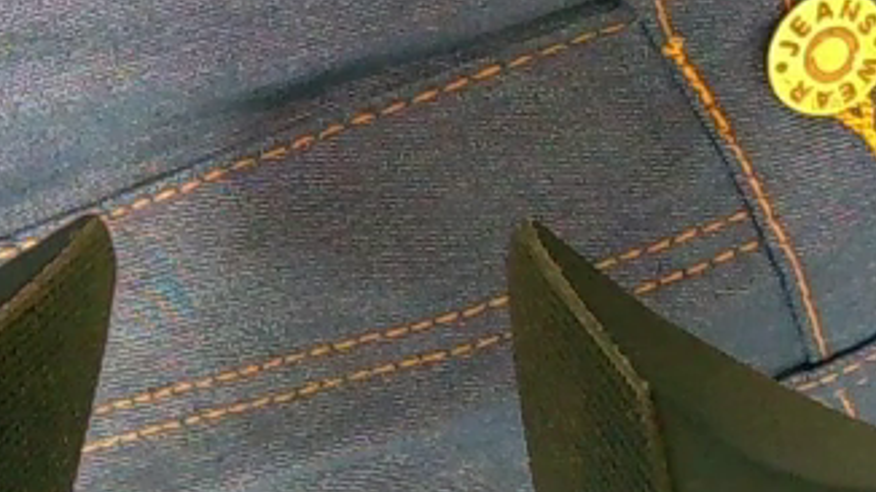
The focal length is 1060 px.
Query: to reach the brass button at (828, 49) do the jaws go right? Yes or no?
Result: yes
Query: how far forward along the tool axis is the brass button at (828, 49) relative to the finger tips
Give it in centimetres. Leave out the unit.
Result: 3.1
